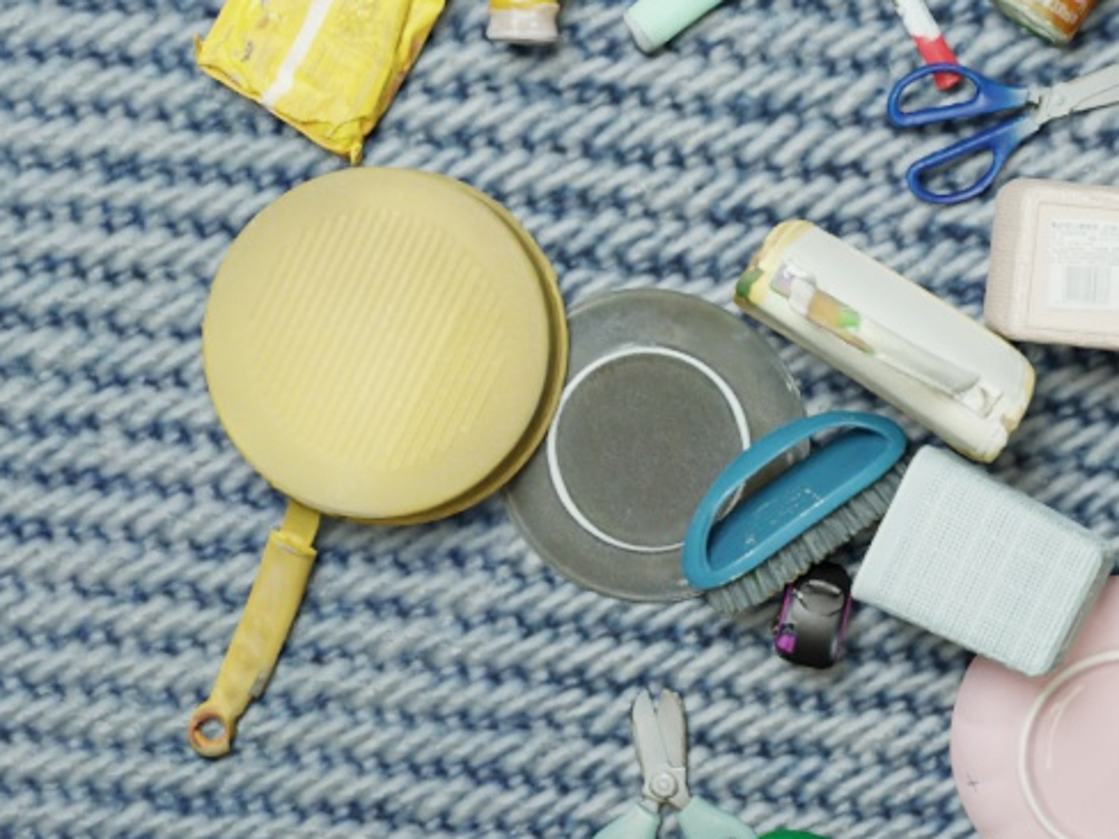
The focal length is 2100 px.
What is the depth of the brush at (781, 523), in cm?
113.9
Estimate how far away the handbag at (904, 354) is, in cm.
108.3
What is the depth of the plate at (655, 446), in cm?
117.0
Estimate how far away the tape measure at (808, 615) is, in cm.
116.2
